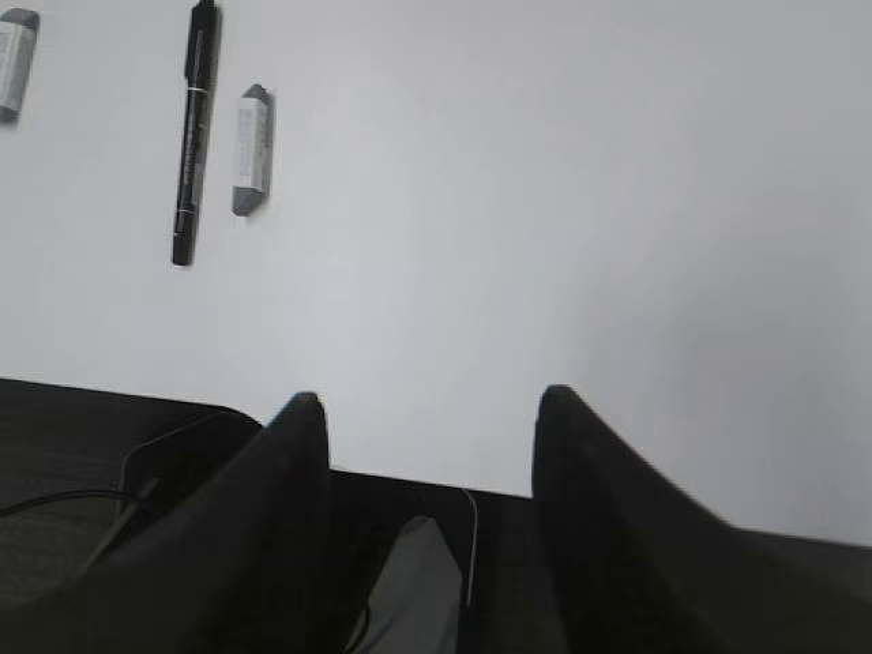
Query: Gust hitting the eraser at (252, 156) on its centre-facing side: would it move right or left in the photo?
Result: left
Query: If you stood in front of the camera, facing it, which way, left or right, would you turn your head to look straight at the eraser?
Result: right
